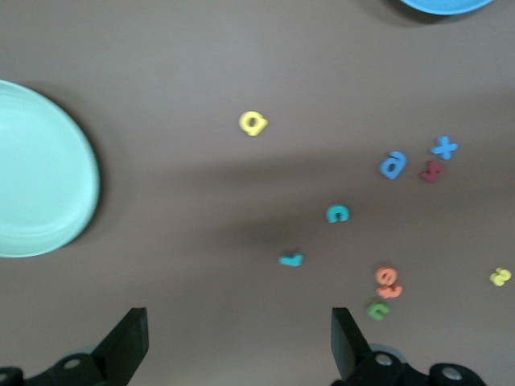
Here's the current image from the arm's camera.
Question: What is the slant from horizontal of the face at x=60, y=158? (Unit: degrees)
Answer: 4°.

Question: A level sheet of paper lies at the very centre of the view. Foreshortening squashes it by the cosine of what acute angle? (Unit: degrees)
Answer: 15°.

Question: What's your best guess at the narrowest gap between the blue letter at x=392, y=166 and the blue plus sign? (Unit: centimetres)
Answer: 3.6 centimeters.

